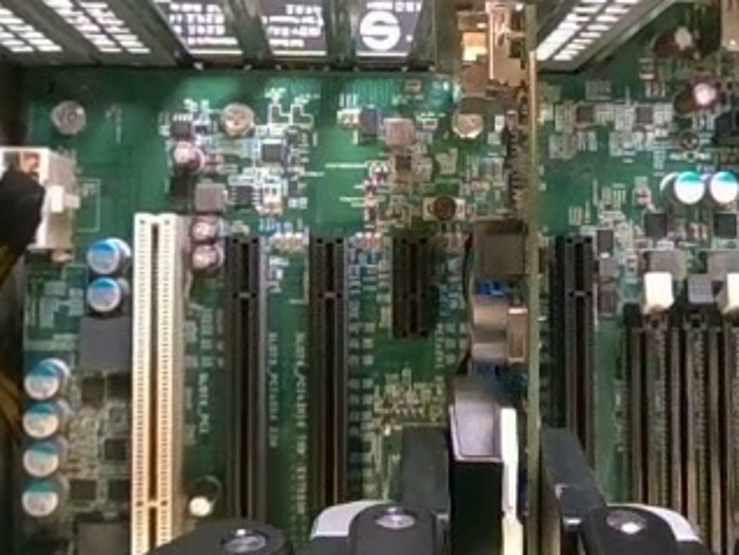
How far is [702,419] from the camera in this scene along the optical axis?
0.760ft

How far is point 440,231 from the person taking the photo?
0.232 meters

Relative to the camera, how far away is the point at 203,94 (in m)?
0.231

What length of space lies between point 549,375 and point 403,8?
10.0cm

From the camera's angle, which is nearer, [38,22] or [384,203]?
[38,22]

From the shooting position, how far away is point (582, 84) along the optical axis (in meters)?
0.233

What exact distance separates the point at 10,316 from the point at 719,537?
0.185m

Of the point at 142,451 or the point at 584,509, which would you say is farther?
the point at 142,451

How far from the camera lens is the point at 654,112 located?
234 mm

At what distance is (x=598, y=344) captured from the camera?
0.764 ft

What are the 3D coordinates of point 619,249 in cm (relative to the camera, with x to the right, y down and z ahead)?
(6.5, -0.7, 23.3)

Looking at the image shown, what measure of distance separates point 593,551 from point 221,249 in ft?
0.460

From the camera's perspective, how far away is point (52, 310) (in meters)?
0.229

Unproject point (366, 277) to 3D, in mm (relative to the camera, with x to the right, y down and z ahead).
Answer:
(-1, 0, 232)

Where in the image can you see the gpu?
[489,314]

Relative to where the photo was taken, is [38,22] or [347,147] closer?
[38,22]

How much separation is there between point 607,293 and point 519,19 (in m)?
0.093

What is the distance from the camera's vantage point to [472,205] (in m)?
0.233
